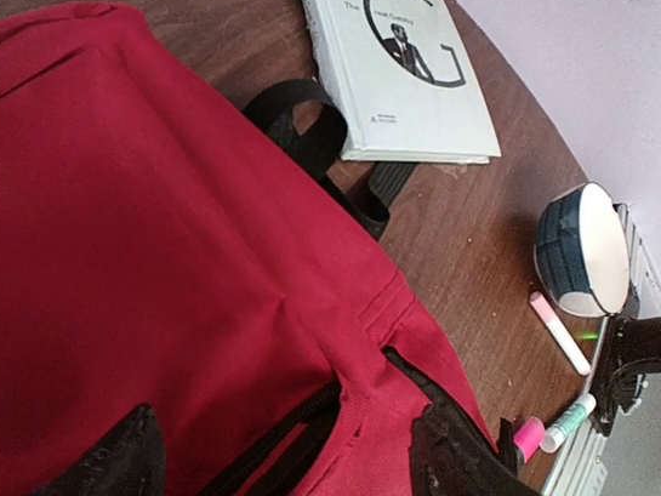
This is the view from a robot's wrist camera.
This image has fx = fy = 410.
Q1. Please give the horizontal and the vertical move that line up the jaws with the black strap at (314, 149).
A1. 14 mm right; 32 mm up

Q2. How much should the hand move up or down, in its own frame, to line up with the red fabric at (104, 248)?
A2. 27 mm up

Q3. In order to align with the red fabric, should the arm translate left or right?
A3. Left

